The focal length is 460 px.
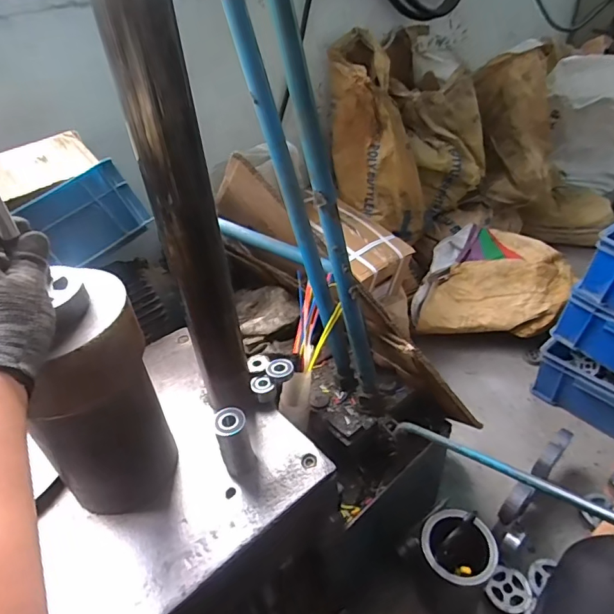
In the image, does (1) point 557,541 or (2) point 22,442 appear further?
(1) point 557,541

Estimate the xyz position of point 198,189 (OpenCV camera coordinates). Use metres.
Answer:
(-0.110, -0.119, 0.468)

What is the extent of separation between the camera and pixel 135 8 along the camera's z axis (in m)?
0.356

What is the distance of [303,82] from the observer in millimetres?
492

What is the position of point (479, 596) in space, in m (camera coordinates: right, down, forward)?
(0.315, 0.529, 0.843)

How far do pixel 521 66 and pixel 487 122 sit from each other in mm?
246

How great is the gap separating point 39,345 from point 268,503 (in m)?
0.322

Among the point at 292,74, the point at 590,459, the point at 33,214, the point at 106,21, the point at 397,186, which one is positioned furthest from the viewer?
the point at 397,186

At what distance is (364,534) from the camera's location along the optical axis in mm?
889

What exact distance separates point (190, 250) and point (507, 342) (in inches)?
46.15

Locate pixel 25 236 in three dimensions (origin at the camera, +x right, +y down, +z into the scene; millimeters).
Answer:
(-240, -60, 394)

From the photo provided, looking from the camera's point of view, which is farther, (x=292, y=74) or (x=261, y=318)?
(x=261, y=318)

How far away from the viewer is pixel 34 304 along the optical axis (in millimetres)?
364

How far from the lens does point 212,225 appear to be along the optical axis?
0.503 meters

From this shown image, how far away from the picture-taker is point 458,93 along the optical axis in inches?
52.65

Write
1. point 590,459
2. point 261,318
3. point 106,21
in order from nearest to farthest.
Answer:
point 106,21
point 261,318
point 590,459

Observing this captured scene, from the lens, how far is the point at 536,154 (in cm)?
151.0

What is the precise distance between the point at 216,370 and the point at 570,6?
8.773 feet

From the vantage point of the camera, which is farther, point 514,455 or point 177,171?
point 514,455

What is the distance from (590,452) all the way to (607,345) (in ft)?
0.876

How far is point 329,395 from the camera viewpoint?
2.556 ft

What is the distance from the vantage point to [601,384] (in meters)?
1.067

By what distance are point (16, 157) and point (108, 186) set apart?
0.507 ft
